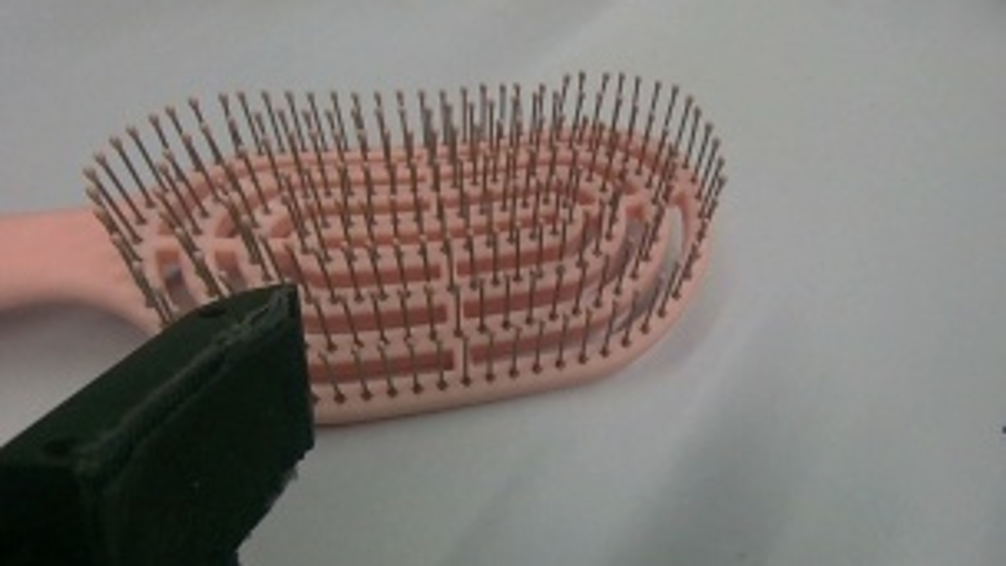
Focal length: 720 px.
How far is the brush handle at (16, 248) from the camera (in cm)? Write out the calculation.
Actual span ≈ 1.7 cm
Endpoints: (15, 215), (19, 305)
Apparent span = √((19 - 15)² + (305 - 215)²) = 90 px
Distance = focal length · actual span / apparent span = 720 · 1.7 / 90 = 13.6 cm
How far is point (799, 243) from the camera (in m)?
0.191
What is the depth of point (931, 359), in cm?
17.5
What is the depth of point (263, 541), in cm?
12.9
